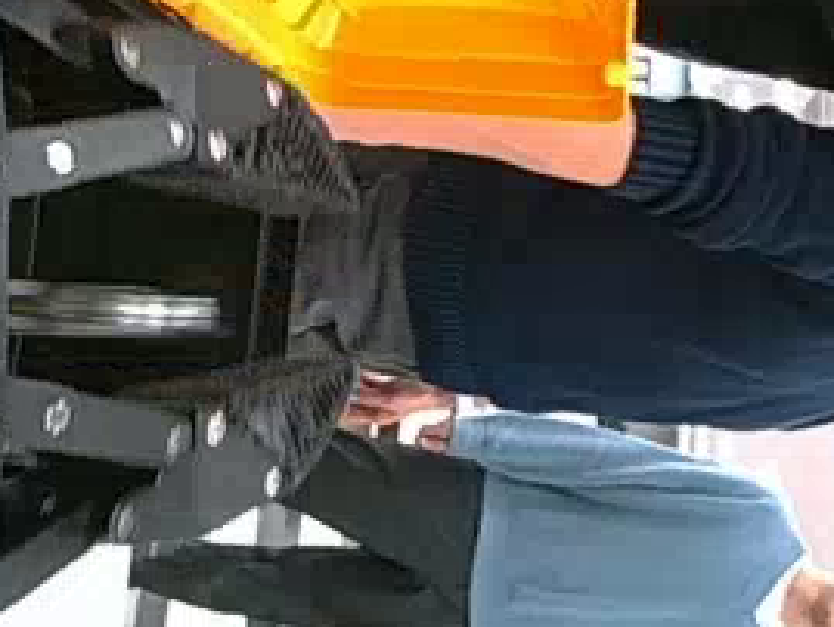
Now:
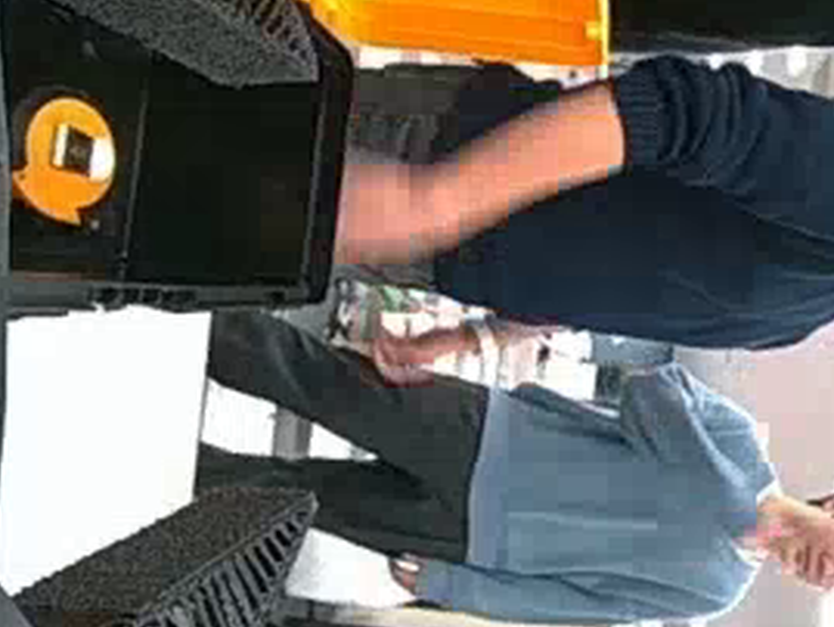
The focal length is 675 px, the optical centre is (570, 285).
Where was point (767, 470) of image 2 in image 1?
[796, 542]
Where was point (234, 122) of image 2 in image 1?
[155, 210]
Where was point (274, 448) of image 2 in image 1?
[257, 537]
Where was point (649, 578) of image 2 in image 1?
out of view
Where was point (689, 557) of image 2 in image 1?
out of view
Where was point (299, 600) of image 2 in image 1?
out of view
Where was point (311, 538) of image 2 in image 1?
out of view
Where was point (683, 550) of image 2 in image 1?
out of view
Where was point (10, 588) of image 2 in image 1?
out of view
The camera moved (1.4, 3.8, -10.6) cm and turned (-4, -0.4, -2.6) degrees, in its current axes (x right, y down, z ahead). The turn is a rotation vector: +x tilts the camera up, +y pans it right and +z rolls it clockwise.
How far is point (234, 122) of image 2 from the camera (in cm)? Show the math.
Same point in image 1: (155, 210)
Lens distortion: small
Corrected for the turn = (155, 210) rotated by (4, 0.4, 2.6) degrees = (162, 143)
Parallax in x = 162 - 234 = -72 px
Pixels from centre = 162 - 570 = -408 px
Depth = (focal length · move right - pixels from centre · move ahead) / parallax = (675 · 1.4 - (-408) · (-10.6)) / (-72) = (945 - 4324.8) / (-72) = -3379.8 / (-72) = 46.9 cm
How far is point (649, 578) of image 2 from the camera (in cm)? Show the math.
Same point in image 1: out of view, so can't triangulate
Depth ≈ 138.3 cm
